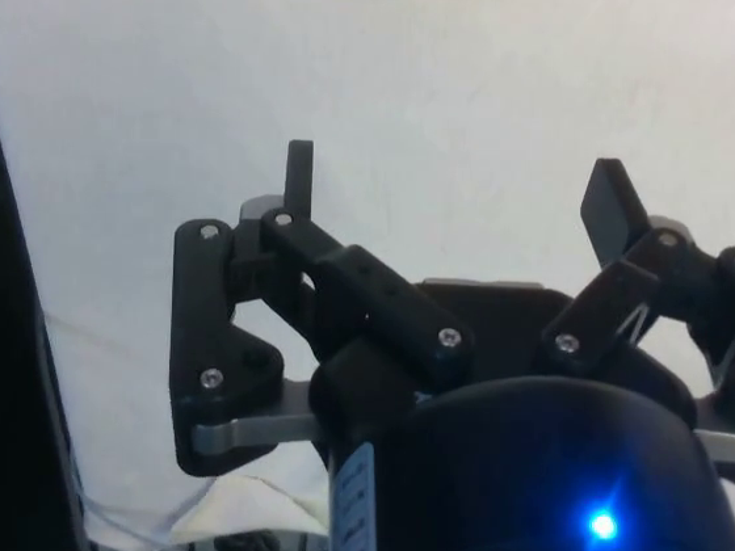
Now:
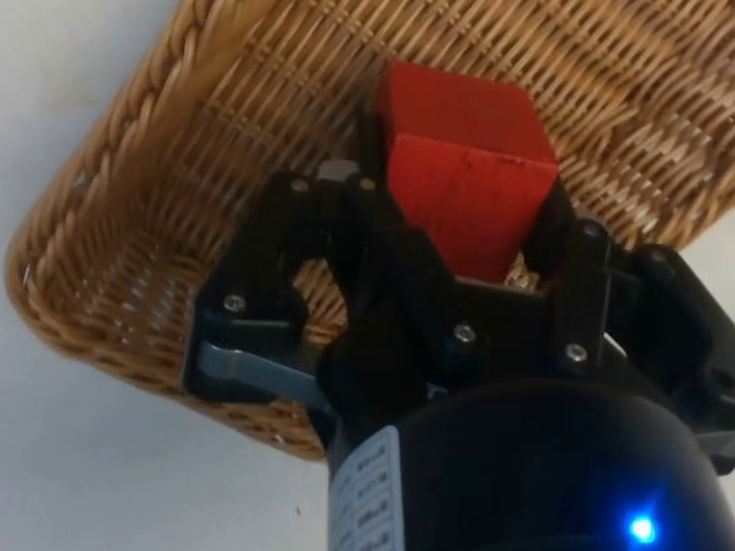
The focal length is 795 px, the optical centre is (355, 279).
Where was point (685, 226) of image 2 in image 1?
out of view
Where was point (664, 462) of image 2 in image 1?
on the gripper
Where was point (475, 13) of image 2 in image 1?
out of view
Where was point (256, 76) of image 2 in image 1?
out of view
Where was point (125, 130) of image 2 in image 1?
out of view
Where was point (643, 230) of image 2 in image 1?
out of view
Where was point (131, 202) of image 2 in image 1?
out of view
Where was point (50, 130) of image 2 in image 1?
out of view
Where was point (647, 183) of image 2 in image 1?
out of view
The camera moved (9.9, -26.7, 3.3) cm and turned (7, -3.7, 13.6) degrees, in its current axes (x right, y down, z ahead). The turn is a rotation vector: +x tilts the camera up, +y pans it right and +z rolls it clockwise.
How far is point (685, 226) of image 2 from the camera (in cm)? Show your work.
Match in image 1: out of view, so can't triangulate
Estimated depth ≈ 28.5 cm
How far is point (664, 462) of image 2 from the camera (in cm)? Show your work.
Match in image 1: it moves with the camera, so can't triangulate
Estimated depth ≈ 11.5 cm
